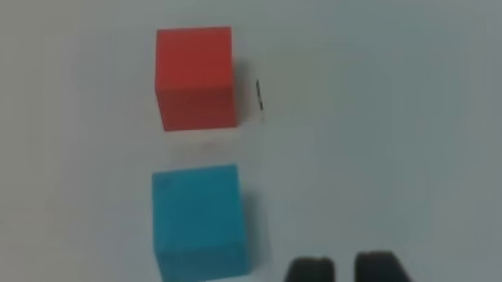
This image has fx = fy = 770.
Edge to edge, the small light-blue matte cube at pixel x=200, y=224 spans 0.04 metres.
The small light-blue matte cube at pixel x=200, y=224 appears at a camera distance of 0.35 metres.
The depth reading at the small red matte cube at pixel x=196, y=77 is 0.39 metres.
